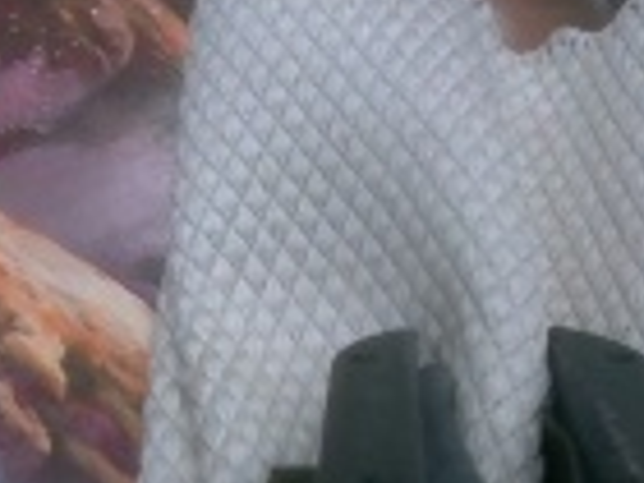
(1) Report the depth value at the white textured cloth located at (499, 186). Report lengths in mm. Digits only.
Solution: 107
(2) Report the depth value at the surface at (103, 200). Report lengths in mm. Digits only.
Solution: 136
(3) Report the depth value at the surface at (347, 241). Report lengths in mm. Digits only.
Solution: 106
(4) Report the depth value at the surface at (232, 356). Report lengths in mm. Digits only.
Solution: 100
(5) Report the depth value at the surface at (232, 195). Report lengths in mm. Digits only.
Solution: 111
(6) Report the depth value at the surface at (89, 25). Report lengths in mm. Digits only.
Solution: 152
